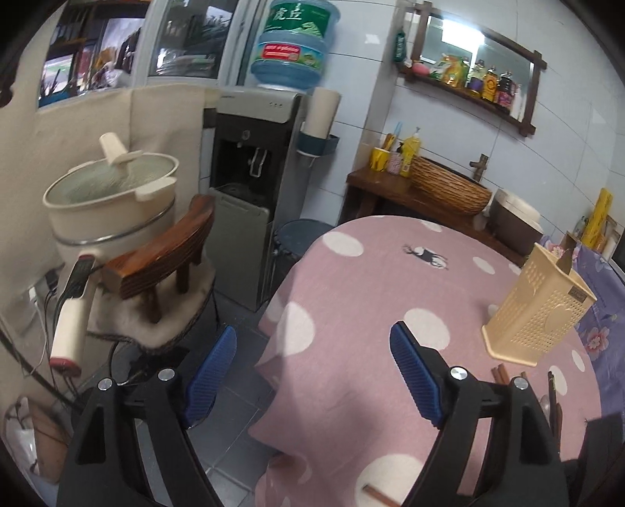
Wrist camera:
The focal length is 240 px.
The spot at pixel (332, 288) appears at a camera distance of 30.2 centimetres.
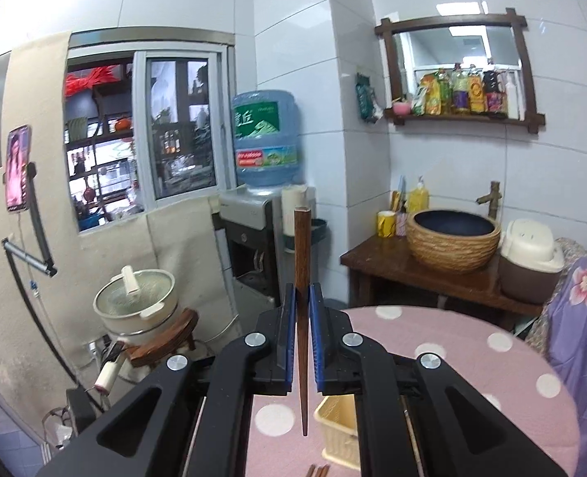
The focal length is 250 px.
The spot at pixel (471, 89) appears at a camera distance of 69.6 centimetres.
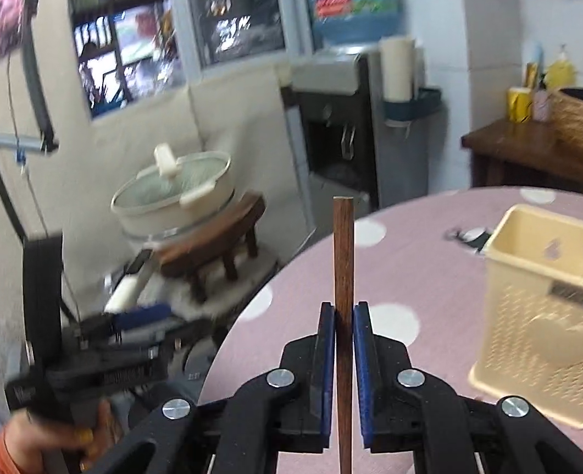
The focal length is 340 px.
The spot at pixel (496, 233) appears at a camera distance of 19.6 centimetres.
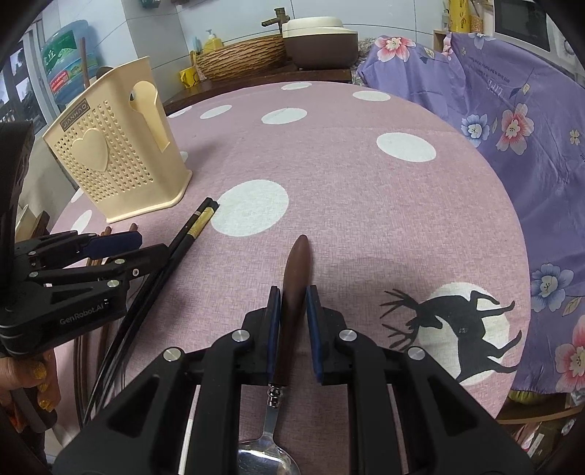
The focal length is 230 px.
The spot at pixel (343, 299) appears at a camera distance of 12.7 centimetres.
